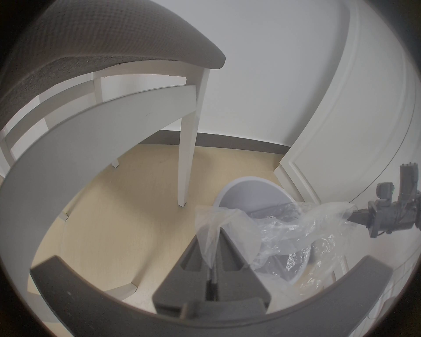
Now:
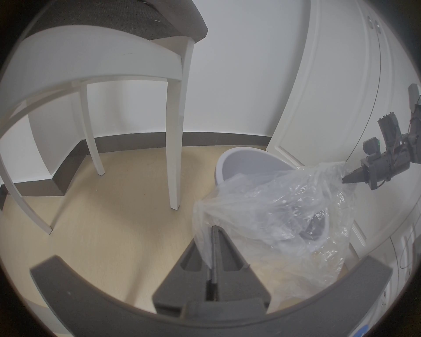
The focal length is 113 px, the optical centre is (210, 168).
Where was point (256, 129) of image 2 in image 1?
[274, 138]
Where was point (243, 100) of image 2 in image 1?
[265, 107]
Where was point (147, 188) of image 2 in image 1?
[156, 188]
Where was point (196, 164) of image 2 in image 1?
[206, 168]
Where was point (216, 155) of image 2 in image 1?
[228, 159]
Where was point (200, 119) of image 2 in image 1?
[217, 122]
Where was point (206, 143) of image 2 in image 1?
[221, 146]
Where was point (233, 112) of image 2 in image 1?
[253, 118]
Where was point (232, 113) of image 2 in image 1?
[251, 119]
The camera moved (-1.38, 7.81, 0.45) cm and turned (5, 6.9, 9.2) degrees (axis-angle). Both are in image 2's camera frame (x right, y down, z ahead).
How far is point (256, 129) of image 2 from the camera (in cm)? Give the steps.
In image 1: (274, 138)
Lens distortion: too large to triangulate
Depth ~ 81.1 cm
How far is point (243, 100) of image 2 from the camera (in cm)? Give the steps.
In image 1: (265, 107)
Lens distortion: too large to triangulate
Depth ~ 61.7 cm
